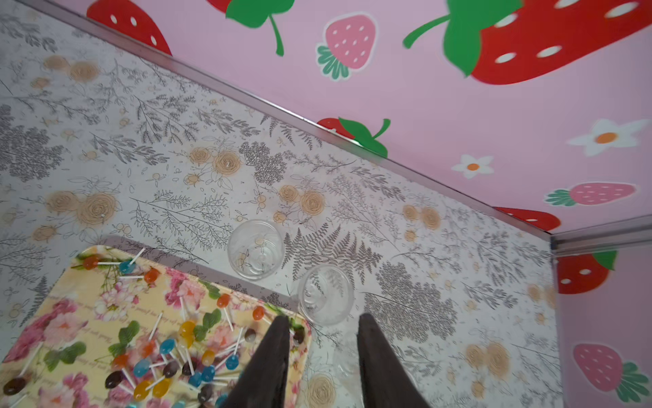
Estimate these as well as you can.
Looking at the image, how far left or right of the fingertips is the floral tray at (70, 318)? In cm, please. Use a full sentence.
To be in line with the floral tray at (70, 318), the fingertips should slide 28.9 cm left.

How far ahead of the fingertips, in the direction they point, is the floral tray at (70, 318)? In cm, please. Use a full sentence.
In the gripper's forward direction, the gap from the tips to the floral tray at (70, 318) measures 11.1 cm.

